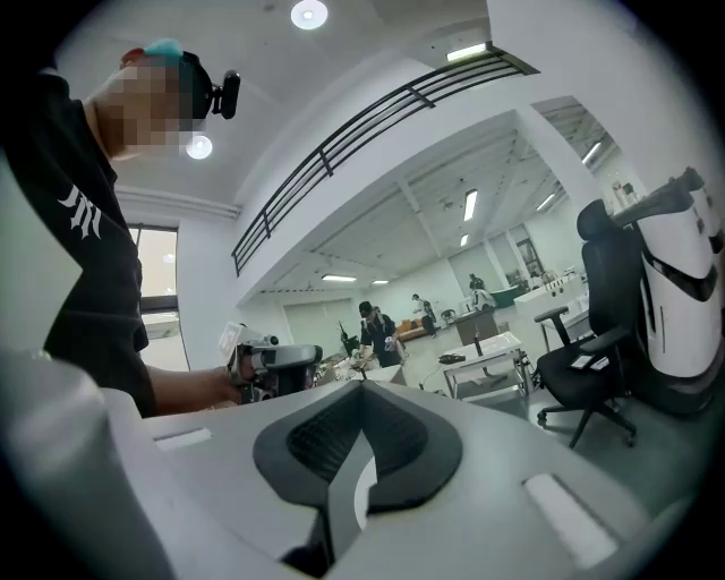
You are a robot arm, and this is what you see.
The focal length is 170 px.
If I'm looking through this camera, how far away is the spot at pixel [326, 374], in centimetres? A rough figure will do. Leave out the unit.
321
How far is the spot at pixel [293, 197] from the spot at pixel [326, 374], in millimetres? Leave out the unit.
3267
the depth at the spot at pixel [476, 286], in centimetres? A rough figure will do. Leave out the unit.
541
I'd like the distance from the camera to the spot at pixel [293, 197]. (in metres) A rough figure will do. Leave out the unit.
2.39
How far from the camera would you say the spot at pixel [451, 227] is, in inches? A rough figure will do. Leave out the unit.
158
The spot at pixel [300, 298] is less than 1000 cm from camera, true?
yes
